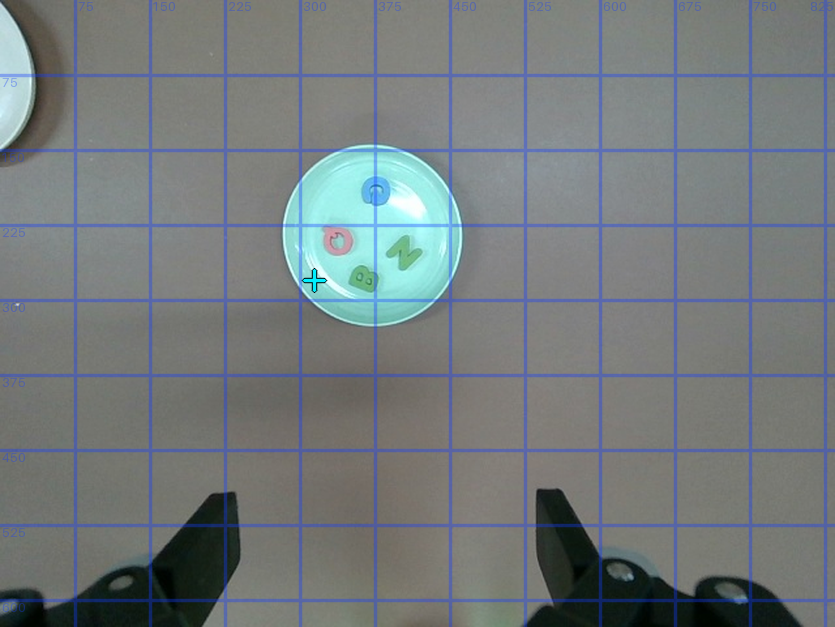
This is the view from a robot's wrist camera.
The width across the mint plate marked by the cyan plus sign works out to 19.9 centimeters.
